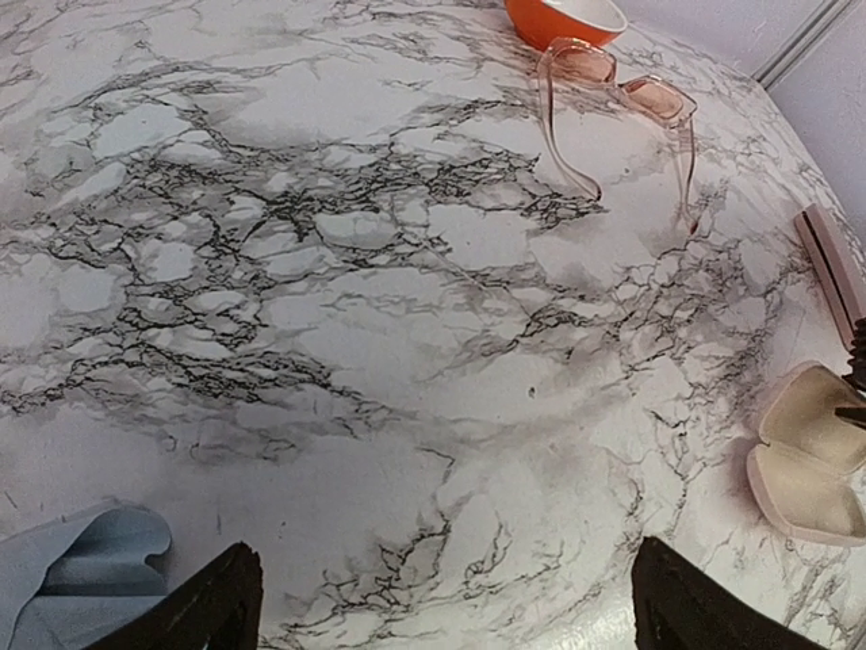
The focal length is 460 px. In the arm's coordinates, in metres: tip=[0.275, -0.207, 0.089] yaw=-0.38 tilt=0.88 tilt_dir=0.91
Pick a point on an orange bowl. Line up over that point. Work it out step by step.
Orange bowl: pixel (536, 23)
Going straight down, the gripper lands at: (381, 550)
Gap right in the image ≈ 0.100 m
Gap up in the image ≈ 0.362 m
Image right, in the arm's axes = (cos(yaw), sin(yaw)) = (cos(-0.38), sin(-0.38)) = (0.929, -0.371)
Image up, in the arm's axes = (-sin(yaw), cos(yaw)) = (0.371, 0.929)
Move = gap right · image right + gap up · image up = 0.100 · (0.929, -0.371) + 0.362 · (0.371, 0.929) = (0.227, 0.299) m
New position = tip + move = (0.275, -0.207) + (0.227, 0.299) = (0.502, 0.092) m
Length of the move = √(0.227² + 0.299²) = 0.375 m
Lined up before moving (within 0.02 m)? 0.375 ≥ 0.02, so no
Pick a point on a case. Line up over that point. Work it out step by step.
Case: pixel (807, 459)
Going straight down, the gripper lands at: (381, 550)
Gap right in the image ≈ 0.299 m
Gap up in the image ≈ 0.023 m
Image right, in the arm's axes = (cos(yaw), sin(yaw)) = (cos(-0.38), sin(-0.38)) = (0.929, -0.371)
Image up, in the arm's axes = (-sin(yaw), cos(yaw)) = (0.371, 0.929)
Move = gap right · image right + gap up · image up = 0.299 · (0.929, -0.371) + 0.023 · (0.371, 0.929) = (0.286, -0.090) m
New position = tip + move = (0.275, -0.207) + (0.286, -0.090) = (0.561, -0.297) m
Length of the move = √(0.286² + (-0.090)²) = 0.300 m
Lined up before moving (within 0.02 m)? 0.300 ≥ 0.02, so no
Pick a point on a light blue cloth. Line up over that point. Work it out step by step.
Light blue cloth: pixel (76, 578)
Going straight down, the gripper lands at: (381, 550)
Gap right in the image ≈ -0.125 m
Gap up in the image ≈ -0.025 m
Image right, in the arm's axes = (cos(yaw), sin(yaw)) = (cos(-0.38), sin(-0.38)) = (0.929, -0.371)
Image up, in the arm's axes = (-sin(yaw), cos(yaw)) = (0.371, 0.929)
Move = gap right · image right + gap up · image up = -0.125 · (0.929, -0.371) + (-0.025) · (0.371, 0.929) = (-0.125, 0.023) m
New position = tip + move = (0.275, -0.207) + (-0.125, 0.023) = (0.150, -0.184) m
Length of the move = √((-0.125)² + 0.023²) = 0.127 m
Lined up before moving (within 0.02 m)? 0.127 ≥ 0.02, so no
